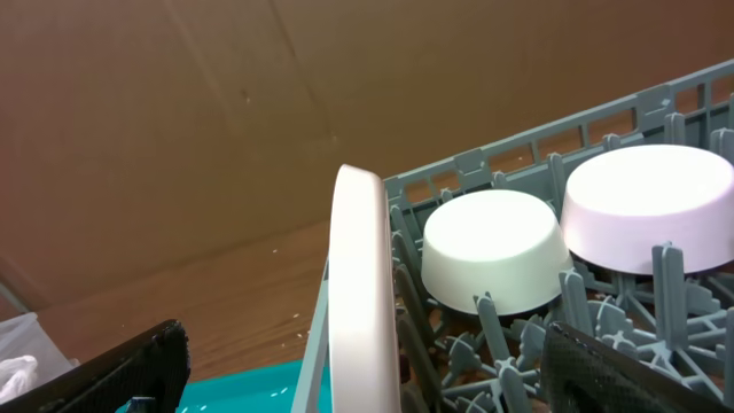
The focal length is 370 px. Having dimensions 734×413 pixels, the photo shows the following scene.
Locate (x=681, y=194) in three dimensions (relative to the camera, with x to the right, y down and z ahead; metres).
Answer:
(0.205, -0.007, 0.237)

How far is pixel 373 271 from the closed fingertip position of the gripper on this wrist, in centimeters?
4.9

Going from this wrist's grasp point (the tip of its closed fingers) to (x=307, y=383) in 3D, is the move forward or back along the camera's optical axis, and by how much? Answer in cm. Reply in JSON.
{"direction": "forward", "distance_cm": 11.2}

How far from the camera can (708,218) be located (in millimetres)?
226

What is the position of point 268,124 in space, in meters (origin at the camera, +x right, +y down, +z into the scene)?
(-0.153, -0.130, 0.602)

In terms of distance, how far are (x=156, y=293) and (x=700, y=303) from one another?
0.740m

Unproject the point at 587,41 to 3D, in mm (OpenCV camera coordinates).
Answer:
(311, -226, 512)

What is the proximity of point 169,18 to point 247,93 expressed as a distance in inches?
5.84

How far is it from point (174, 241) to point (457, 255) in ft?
2.077

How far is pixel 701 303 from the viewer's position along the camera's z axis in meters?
0.242

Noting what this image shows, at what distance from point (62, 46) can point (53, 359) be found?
464 millimetres

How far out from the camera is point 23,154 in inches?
26.31

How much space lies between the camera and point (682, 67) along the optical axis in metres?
0.518

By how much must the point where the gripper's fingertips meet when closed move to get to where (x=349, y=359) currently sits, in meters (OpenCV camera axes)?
(-0.005, 0.018, 0.032)

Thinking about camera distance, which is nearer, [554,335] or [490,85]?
[554,335]

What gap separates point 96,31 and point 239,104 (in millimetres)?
233

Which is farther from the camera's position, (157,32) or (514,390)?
(157,32)

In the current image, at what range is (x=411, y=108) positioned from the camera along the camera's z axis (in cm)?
57.2

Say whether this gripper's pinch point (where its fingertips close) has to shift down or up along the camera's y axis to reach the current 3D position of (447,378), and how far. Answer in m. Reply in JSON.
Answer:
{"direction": "down", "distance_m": 0.094}

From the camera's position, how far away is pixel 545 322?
27.0cm

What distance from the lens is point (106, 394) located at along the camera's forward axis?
0.066 metres

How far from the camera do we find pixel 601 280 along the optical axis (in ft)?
0.970

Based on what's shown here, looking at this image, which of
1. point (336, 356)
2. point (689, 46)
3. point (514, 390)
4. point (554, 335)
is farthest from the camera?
point (689, 46)

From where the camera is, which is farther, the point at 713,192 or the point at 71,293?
the point at 71,293

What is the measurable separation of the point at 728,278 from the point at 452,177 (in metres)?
0.244

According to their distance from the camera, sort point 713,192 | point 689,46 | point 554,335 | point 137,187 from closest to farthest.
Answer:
point 554,335, point 713,192, point 689,46, point 137,187

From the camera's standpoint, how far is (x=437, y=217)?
312 millimetres
